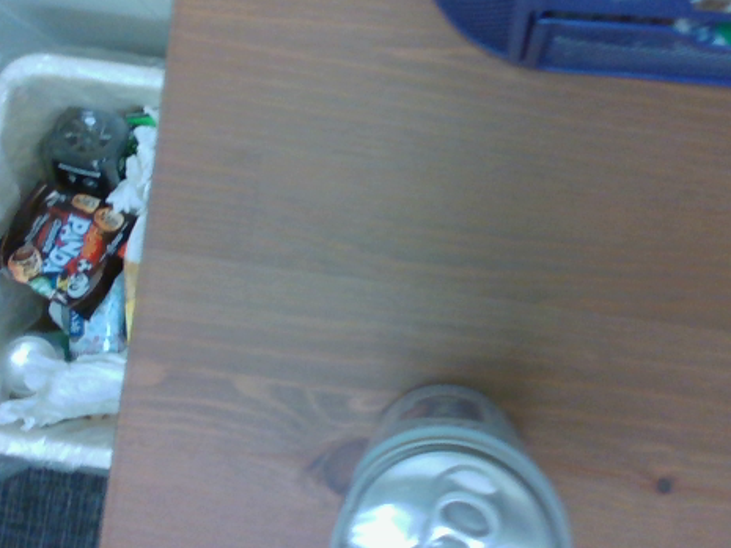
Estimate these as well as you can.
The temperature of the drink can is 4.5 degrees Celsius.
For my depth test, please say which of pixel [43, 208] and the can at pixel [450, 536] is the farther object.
pixel [43, 208]
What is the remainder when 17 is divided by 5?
The remainder when 17 is divided by 5 is 2.
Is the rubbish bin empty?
No, it is not.
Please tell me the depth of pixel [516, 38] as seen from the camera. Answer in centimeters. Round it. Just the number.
33
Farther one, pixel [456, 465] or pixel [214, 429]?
pixel [214, 429]
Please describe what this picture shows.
The picture shows a brown wooden surface seen from above, with a silver-topped can at the bottom, part of a blue mesh object at the upper right, and a lined bin containing rubbish at the left.
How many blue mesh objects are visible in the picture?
One.
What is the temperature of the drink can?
The temperature of the drink can is 4.5 degrees Celsius.
